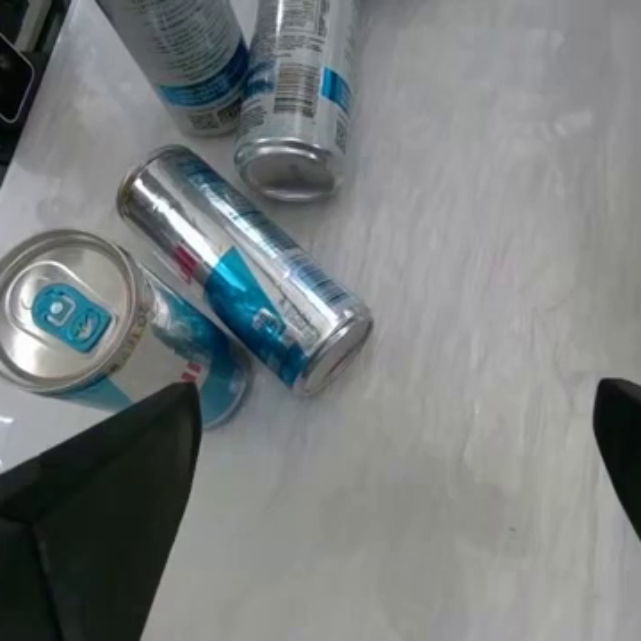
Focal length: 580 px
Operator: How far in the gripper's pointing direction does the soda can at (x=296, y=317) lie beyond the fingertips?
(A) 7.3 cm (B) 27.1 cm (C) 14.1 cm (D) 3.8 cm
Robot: (C) 14.1 cm
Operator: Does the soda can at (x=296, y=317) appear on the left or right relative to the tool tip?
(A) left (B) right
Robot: (A) left
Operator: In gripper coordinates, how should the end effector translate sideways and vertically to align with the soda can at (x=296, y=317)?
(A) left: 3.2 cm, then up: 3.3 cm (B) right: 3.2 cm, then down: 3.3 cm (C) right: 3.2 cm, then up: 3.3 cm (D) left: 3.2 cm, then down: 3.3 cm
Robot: (D) left: 3.2 cm, then down: 3.3 cm
